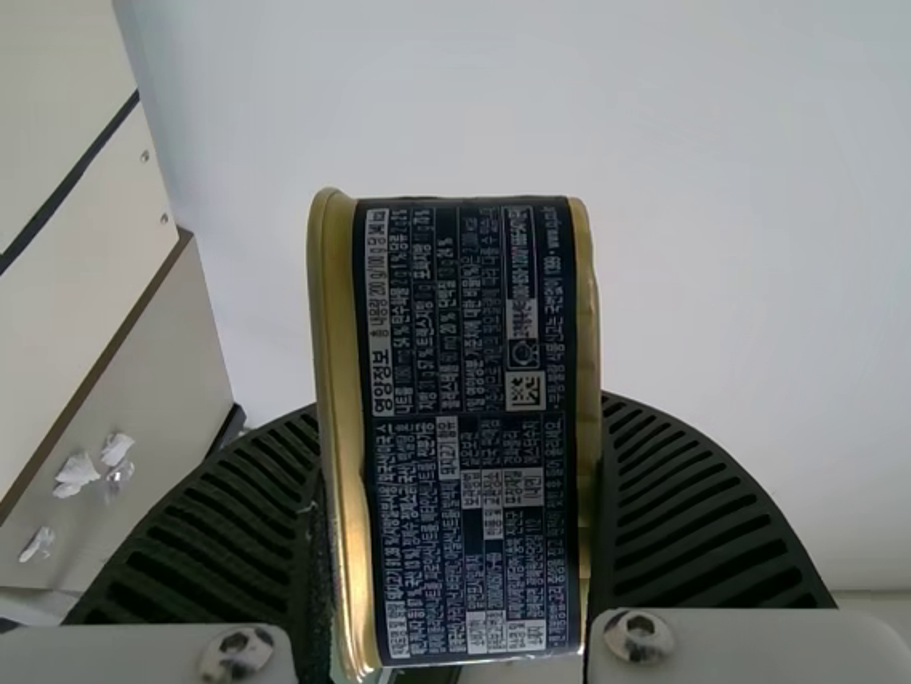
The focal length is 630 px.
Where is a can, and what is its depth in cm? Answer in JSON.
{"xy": [453, 308], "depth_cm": 10.0}
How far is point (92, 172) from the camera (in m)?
0.680
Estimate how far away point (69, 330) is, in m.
0.762
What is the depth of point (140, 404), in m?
1.037
